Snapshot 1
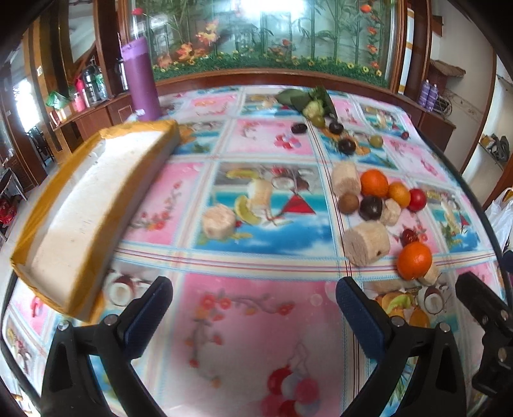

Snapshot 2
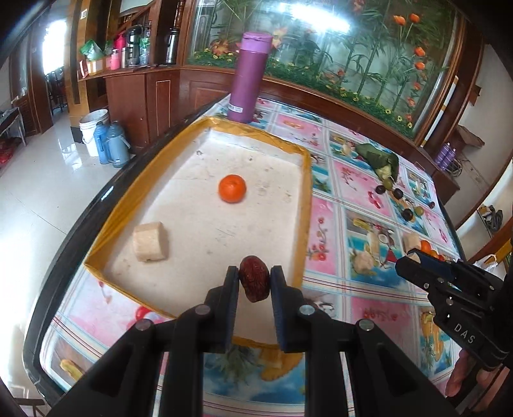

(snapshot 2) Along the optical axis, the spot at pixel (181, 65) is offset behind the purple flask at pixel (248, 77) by 0.630 meters.
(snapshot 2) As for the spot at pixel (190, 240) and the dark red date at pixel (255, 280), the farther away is the spot at pixel (190, 240).
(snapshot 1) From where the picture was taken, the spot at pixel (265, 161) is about 0.241 meters away.
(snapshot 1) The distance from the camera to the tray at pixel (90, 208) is 0.200 meters.
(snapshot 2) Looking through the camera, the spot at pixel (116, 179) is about 0.236 meters away.
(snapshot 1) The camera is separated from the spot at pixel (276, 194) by 0.204 meters.
